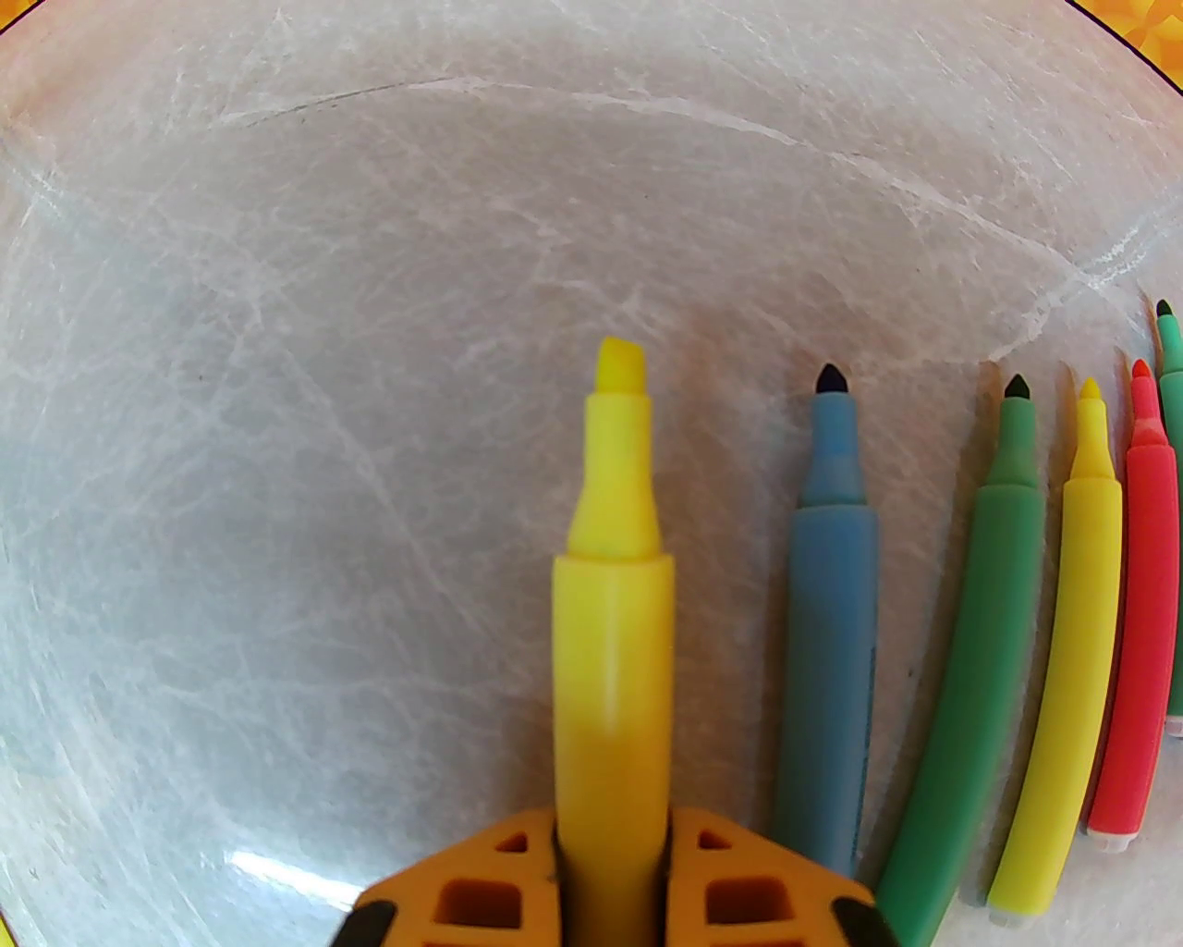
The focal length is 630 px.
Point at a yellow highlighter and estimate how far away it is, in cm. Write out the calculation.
Position in the image: (614, 577)
Edge pixels: (553, 642), (673, 642)
Span in pixels = 673 - 553 = 120 px
Physical span: about 1.5 cm
Distance from the camera = focal length * physical span / span in pixels = 630 * 1.5 / 120 = 7.9 cm
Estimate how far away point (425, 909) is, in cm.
6.1
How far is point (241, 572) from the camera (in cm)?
9.6
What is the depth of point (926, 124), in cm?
12.0
